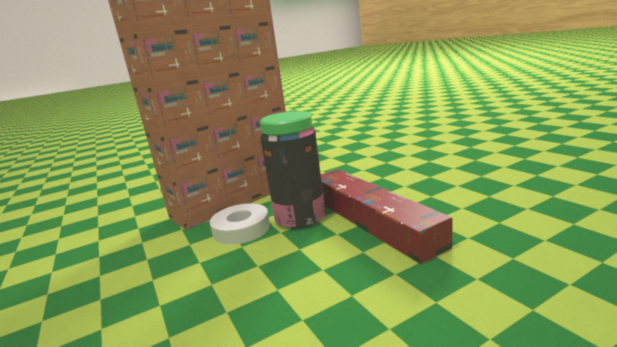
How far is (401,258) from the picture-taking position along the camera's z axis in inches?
14.64

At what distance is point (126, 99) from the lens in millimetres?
2322

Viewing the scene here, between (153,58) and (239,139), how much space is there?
148 mm

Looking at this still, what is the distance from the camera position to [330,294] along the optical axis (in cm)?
33.4

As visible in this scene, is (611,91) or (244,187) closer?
(244,187)

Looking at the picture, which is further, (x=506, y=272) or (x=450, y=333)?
(x=506, y=272)

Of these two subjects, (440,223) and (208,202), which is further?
(208,202)

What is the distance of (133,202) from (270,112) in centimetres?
27.7

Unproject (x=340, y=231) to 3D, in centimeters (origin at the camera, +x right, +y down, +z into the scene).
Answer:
(3.7, 6.8, 43.8)

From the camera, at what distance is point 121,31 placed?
0.437 metres

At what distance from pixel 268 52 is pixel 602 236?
44.1 centimetres

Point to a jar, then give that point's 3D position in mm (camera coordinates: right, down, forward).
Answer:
[293, 169], at (-18, -5, 424)

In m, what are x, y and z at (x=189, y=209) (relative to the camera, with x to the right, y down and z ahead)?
(-0.156, 0.047, 0.490)

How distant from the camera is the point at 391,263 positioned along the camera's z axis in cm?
36.6

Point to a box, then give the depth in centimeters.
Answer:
[388,216], 38.3 centimeters

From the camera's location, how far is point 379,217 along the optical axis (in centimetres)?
39.8

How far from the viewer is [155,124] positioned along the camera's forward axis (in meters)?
0.449

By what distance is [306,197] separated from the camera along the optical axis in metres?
0.439

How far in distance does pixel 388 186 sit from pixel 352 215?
118 mm
